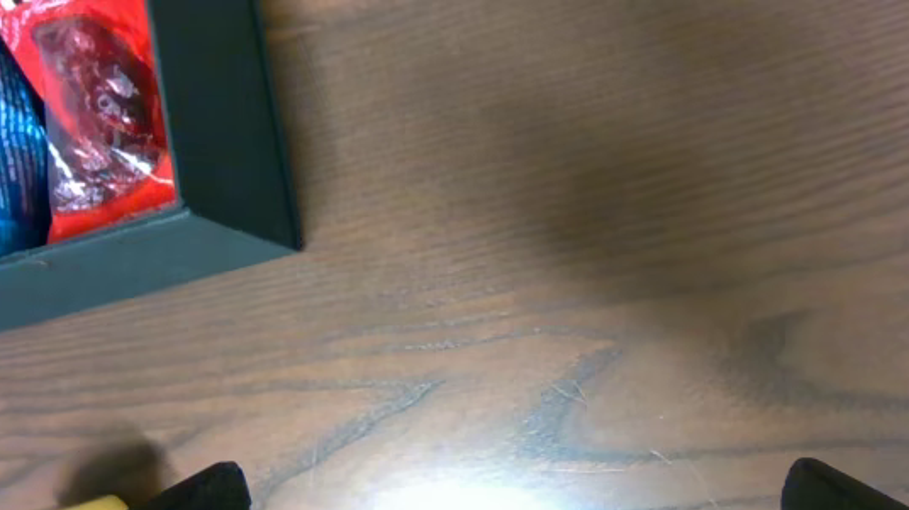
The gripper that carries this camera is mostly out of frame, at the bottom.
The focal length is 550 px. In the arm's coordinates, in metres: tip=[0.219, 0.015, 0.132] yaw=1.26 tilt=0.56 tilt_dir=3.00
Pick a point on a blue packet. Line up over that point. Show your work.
Blue packet: at (11, 214)
Spot straight below the gripper: (547, 424)
Gap right in the image ~ -0.238 m
Gap up in the image ~ 0.093 m
Image right, in the arm's axes = (cos(yaw), sin(yaw)) = (cos(1.26), sin(1.26)) = (0.306, 0.952)
Image up, in the arm's axes = (-sin(yaw), cos(yaw)) = (-0.952, 0.306)
Move = gap right * image right + gap up * image up = -0.238 * (0.306, 0.952) + 0.093 * (-0.952, 0.306) = (-0.161, -0.198) m
Target = tip + move = (0.219, 0.015) + (-0.161, -0.198) = (0.058, -0.183) m
Distance to move = sqrt((-0.161)**2 + (-0.198)**2) = 0.255 m
Lined up before the move (within 0.02 m)? 0.255 >= 0.02, so no
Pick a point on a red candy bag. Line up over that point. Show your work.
Red candy bag: at (78, 41)
Spot straight below the gripper: (547, 424)
Gap right in the image ~ -0.191 m
Gap up in the image ~ 0.159 m
Image right, in the arm's axes = (cos(yaw), sin(yaw)) = (cos(1.26), sin(1.26)) = (0.306, 0.952)
Image up, in the arm's axes = (-sin(yaw), cos(yaw)) = (-0.952, 0.306)
Move = gap right * image right + gap up * image up = -0.191 * (0.306, 0.952) + 0.159 * (-0.952, 0.306) = (-0.210, -0.133) m
Target = tip + move = (0.219, 0.015) + (-0.210, -0.133) = (0.009, -0.118) m
Distance to move = sqrt((-0.210)**2 + (-0.133)**2) = 0.249 m
Lined up before the move (within 0.02 m)? 0.249 >= 0.02, so no
